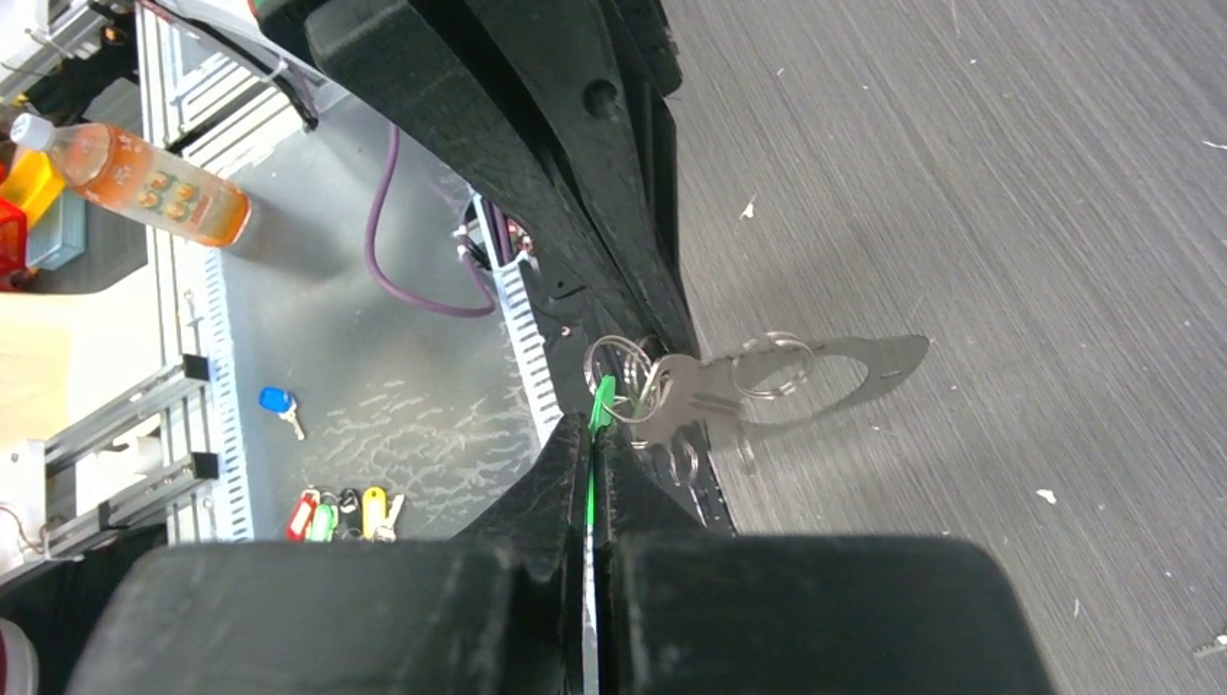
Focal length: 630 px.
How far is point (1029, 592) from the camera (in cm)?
37.6
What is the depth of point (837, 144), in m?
0.478
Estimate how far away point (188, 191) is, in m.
0.655
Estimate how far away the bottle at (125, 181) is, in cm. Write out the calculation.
Physical span ≈ 7.5 cm
Opposite edges: (111, 210), (145, 142)
Apparent span = √((145 − 111)² + (210 − 142)²) = 76 px
Depth = focal length × physical span / apparent span = 630 × 7.5 / 76 = 62.2 cm
